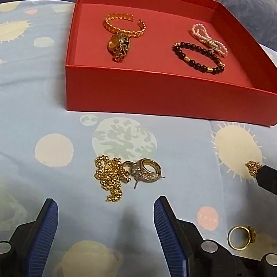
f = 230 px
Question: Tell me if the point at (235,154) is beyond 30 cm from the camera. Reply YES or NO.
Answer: NO

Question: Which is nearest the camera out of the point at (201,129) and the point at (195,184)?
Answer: The point at (195,184)

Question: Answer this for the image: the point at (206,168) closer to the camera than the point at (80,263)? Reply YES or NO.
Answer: NO

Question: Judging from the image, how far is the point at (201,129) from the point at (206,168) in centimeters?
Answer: 4.1 cm

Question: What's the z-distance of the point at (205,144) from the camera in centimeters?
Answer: 20.3 cm

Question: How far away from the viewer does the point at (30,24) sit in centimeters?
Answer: 25.0 cm

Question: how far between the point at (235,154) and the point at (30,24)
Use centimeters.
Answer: 29.2 cm

